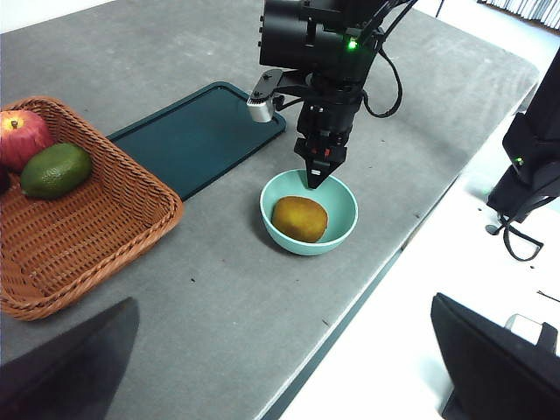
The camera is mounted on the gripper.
If I slice the image with a vertical cut through the gripper, which piece, left or right, would not contain the green fruit at x=59, y=168?
right
If this photo were rotated 90 degrees clockwise, would the wicker basket at x=65, y=244 end up nearer the top or bottom?
top
